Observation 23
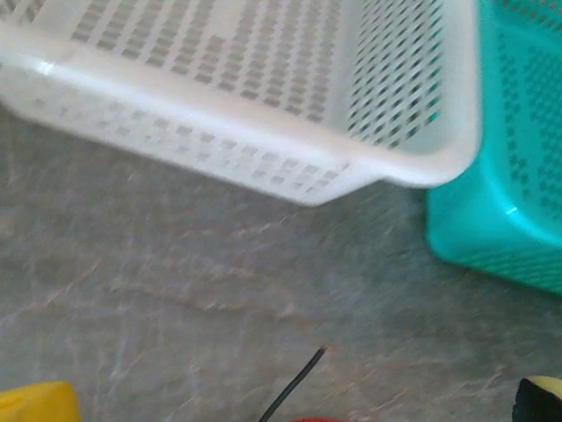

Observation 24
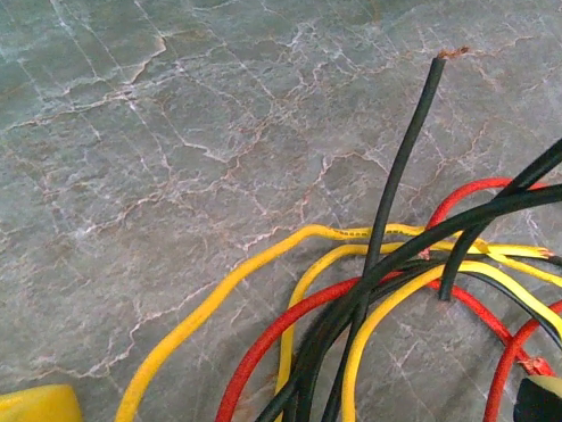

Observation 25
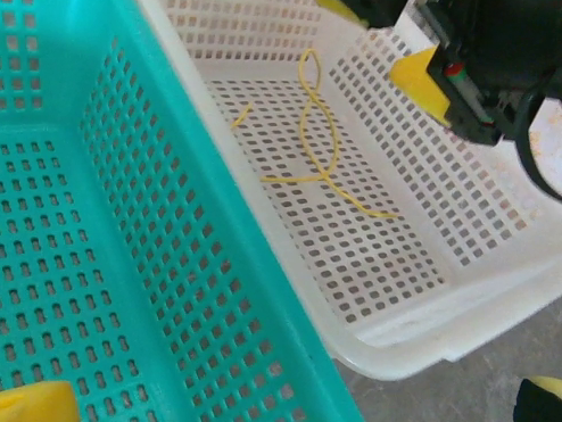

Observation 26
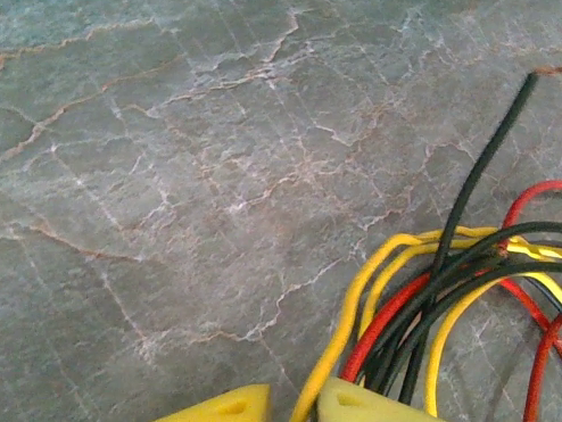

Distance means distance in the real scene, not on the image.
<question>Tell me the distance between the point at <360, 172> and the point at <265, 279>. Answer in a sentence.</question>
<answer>The distance from the point at <360, 172> to the point at <265, 279> is 44mm.</answer>
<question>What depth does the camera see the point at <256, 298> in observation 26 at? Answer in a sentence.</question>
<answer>From the look of it, the point at <256, 298> in observation 26 is 112mm from the camera.</answer>
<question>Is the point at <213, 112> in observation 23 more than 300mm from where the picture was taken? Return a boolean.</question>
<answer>false</answer>
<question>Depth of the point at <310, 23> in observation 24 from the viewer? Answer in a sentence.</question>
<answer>Seen from the camera, the point at <310, 23> in observation 24 lies at a depth of 152mm.</answer>
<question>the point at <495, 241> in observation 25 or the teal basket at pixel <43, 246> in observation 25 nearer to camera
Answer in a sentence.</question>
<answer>Comparing the point at <495, 241> in observation 25 and the teal basket at pixel <43, 246> in observation 25, the smaller distance from the camera belongs to the teal basket at pixel <43, 246> in observation 25.</answer>
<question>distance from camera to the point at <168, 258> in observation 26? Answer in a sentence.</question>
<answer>The camera sees the point at <168, 258> in observation 26 at a depth of 105mm.</answer>
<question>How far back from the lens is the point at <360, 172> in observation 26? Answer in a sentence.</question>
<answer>The point at <360, 172> in observation 26 is at a depth of 133mm.</answer>
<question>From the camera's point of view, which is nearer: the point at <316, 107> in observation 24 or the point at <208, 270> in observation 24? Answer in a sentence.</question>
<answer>Weighing the point at <316, 107> in observation 24 against the point at <208, 270> in observation 24 for camera distance, the nearer is the point at <208, 270> in observation 24.</answer>
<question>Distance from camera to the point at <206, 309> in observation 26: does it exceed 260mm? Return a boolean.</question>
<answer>false</answer>
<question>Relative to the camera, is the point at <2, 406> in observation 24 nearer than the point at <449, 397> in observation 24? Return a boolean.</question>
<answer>true</answer>
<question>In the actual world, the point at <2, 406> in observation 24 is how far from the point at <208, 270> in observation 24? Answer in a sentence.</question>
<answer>Between the point at <2, 406> in observation 24 and the point at <208, 270> in observation 24, the distance is 51mm.</answer>
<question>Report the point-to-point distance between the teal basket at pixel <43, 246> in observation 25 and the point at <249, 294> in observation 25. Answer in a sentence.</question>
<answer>The estimated distance from the point at <249, 294> in observation 25 to the teal basket at pixel <43, 246> in observation 25 is 146mm.</answer>
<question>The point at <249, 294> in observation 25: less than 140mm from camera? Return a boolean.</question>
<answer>false</answer>
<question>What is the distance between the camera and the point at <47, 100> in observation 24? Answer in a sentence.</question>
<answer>The camera sees the point at <47, 100> in observation 24 at a depth of 114mm.</answer>
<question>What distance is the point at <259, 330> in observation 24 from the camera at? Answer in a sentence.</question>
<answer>The distance between the lens and the point at <259, 330> in observation 24 is 112mm.</answer>
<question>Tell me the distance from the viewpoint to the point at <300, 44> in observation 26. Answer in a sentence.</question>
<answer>The point at <300, 44> in observation 26 lies at roughly 132mm from the camera.</answer>
